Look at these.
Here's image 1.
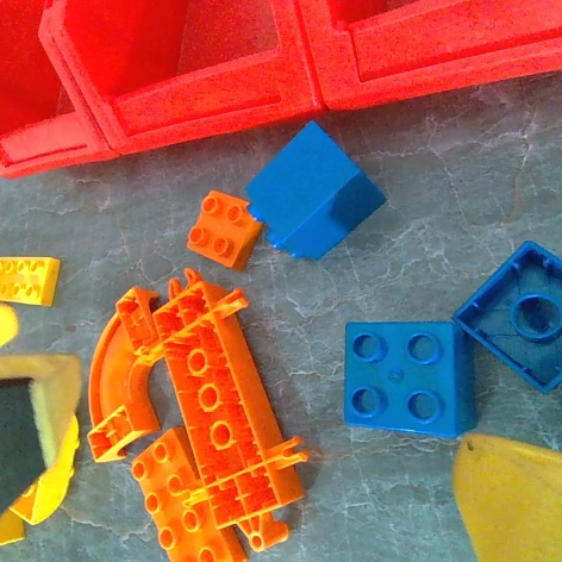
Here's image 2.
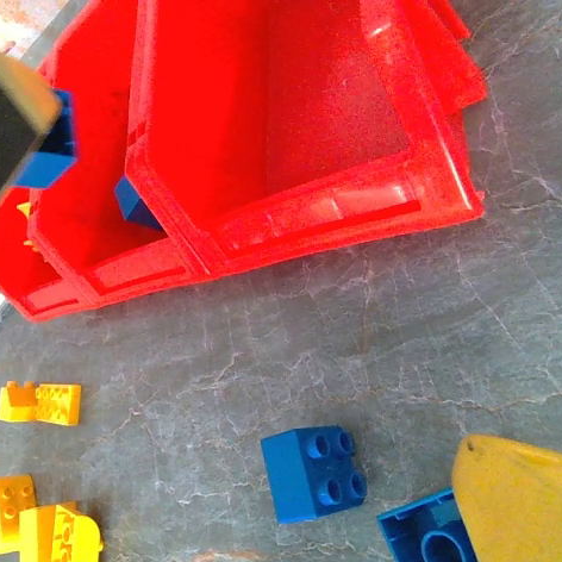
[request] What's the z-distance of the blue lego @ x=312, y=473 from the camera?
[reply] 17.3 cm.
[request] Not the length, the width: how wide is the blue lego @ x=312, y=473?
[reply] 3.5 cm.
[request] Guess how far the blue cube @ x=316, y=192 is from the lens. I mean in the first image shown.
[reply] 17.1 cm.
